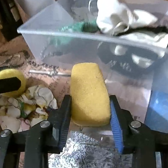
Which object has the greater depth, the yellow sponge at pixel <89, 94> or the floral cloth at pixel <28, 105>?
Answer: The floral cloth
Set the gripper width for the yellow sponge at pixel <89, 94>: how wide is it?
Answer: 1.3 inches
